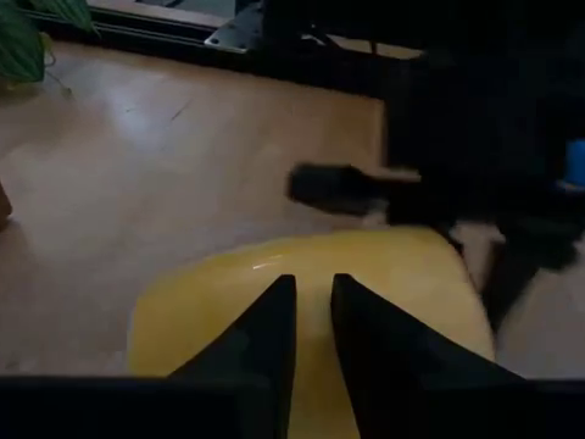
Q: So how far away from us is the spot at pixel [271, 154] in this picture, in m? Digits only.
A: 0.311
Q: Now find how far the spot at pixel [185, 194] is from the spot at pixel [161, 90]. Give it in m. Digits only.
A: 0.156
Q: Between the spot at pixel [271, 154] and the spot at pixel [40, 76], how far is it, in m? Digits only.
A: 0.206
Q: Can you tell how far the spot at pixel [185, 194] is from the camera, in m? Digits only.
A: 0.262
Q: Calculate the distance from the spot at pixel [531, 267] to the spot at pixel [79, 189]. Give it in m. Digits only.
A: 0.254
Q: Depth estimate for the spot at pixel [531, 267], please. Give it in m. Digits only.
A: 0.158
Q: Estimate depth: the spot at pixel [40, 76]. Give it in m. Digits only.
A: 0.320
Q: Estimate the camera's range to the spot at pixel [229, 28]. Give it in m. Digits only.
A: 0.424
